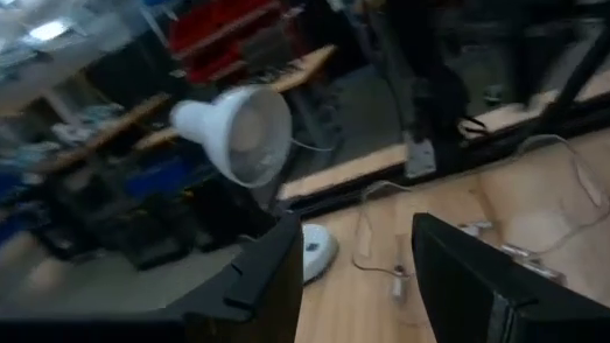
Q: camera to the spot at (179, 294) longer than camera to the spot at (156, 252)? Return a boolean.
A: False
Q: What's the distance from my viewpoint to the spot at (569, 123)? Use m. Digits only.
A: 0.58
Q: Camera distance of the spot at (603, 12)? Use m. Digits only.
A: 0.28
